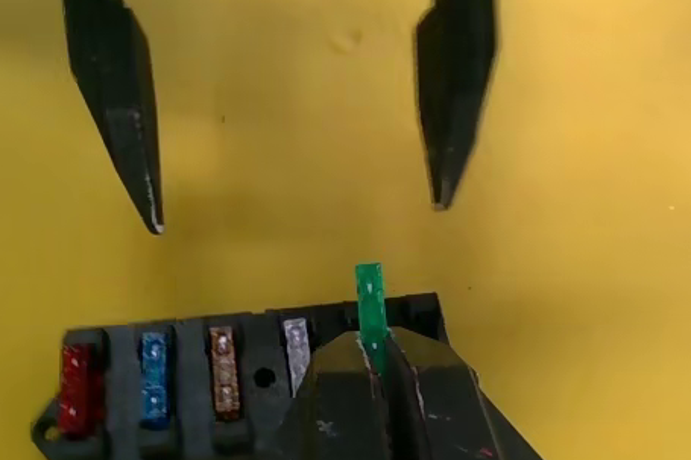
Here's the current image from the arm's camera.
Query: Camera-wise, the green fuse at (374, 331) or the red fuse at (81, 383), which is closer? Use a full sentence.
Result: Between the green fuse at (374, 331) and the red fuse at (81, 383), the one that comes first in depth is the green fuse.
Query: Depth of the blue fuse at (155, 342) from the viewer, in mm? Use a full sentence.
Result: Seen from the camera, the blue fuse at (155, 342) lies at a depth of 130 mm.
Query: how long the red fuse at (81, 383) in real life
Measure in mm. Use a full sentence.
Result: Lengthwise, the red fuse at (81, 383) comes in at around 19 mm.
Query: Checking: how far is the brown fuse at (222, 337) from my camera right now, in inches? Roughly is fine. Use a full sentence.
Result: In camera coordinates, the brown fuse at (222, 337) has a depth of 5 in.
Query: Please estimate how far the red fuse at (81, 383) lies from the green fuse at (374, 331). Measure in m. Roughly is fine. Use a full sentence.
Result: The red fuse at (81, 383) and the green fuse at (374, 331) are 0.06 m apart.
